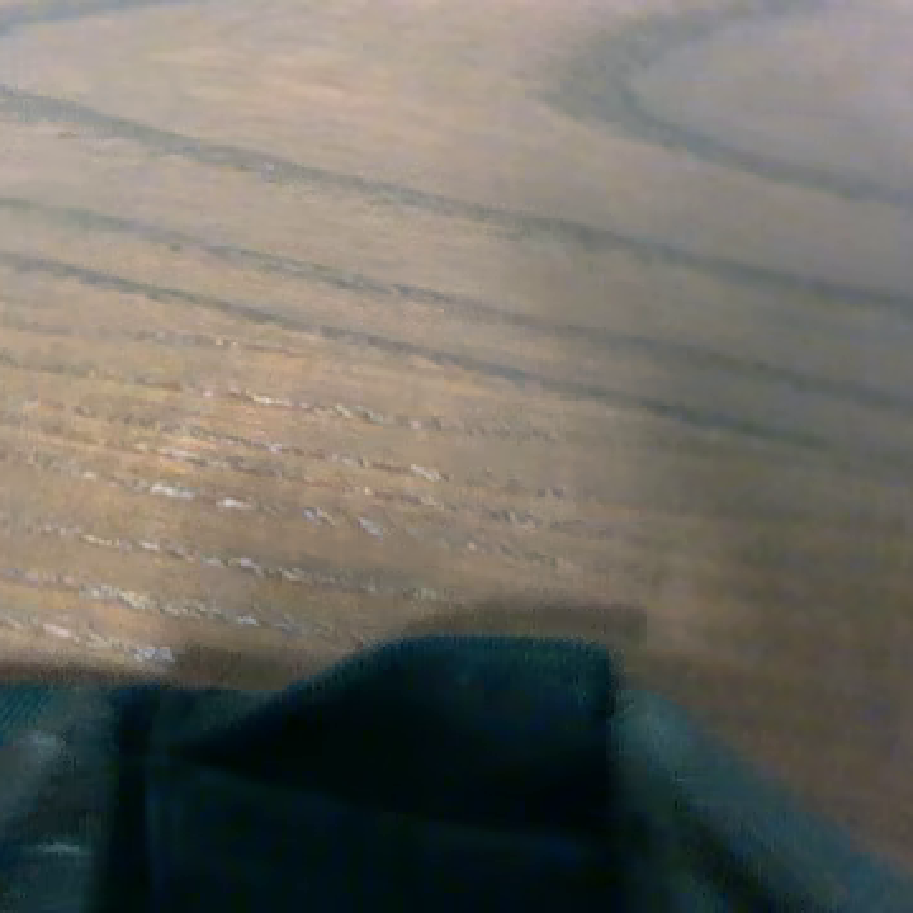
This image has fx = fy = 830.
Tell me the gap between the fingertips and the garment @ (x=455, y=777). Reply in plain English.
roughly 0.012 metres

